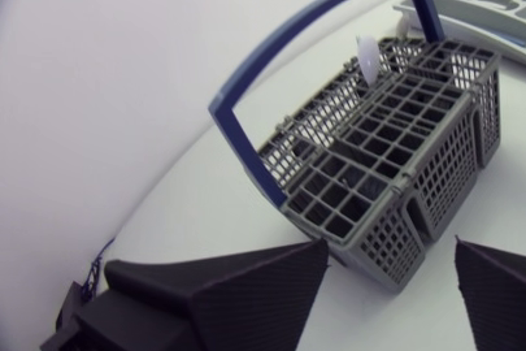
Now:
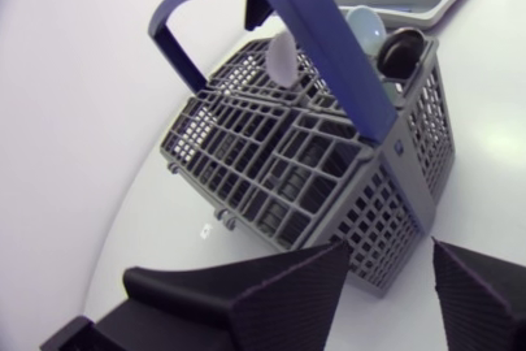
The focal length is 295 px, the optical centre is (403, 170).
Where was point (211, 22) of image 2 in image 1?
out of view
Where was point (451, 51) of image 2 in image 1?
out of view
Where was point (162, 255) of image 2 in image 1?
[242, 199]
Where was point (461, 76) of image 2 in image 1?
out of view
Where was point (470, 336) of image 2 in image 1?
on the gripper
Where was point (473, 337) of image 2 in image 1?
on the gripper
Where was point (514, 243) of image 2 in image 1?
out of view
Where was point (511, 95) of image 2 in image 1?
out of view
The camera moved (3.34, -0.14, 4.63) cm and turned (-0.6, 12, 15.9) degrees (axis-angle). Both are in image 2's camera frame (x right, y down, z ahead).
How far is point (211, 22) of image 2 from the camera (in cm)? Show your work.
In image 1: out of view, so can't triangulate
Depth by eye ≈ 53.4 cm
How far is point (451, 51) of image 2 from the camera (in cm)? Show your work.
In image 1: out of view, so can't triangulate
Depth by eye ≈ 34.3 cm
